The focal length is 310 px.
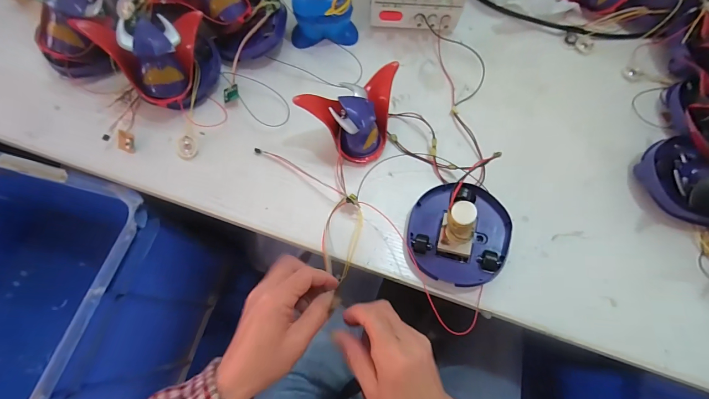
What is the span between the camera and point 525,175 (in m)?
0.395

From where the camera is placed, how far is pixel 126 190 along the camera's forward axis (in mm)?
391

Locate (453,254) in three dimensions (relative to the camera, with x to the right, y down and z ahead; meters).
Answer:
(0.106, 0.059, 0.338)

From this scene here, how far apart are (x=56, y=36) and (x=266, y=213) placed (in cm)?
33.5

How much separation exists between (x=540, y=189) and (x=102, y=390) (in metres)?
0.595

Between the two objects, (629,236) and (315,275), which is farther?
(629,236)

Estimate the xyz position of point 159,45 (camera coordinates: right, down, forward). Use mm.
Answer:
(-221, -175, 356)

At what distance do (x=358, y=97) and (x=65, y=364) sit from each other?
0.414m

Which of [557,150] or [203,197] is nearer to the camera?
[203,197]

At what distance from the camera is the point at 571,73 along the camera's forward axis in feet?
1.477

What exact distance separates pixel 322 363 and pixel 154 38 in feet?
1.488

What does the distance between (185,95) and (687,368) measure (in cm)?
62.9

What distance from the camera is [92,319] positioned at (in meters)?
0.338

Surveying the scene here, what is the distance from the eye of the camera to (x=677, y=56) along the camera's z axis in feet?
1.437

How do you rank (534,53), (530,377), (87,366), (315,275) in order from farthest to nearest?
(530,377), (534,53), (87,366), (315,275)

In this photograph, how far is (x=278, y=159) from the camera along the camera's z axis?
15.51 inches

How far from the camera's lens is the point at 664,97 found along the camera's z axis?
1.393 ft

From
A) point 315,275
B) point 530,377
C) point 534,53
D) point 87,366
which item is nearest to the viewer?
point 315,275

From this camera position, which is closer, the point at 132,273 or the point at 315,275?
the point at 315,275

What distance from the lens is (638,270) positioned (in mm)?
348

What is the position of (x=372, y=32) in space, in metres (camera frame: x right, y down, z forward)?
(0.027, -0.251, 0.473)

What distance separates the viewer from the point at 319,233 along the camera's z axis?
360 millimetres

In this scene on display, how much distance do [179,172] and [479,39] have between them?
45.8cm
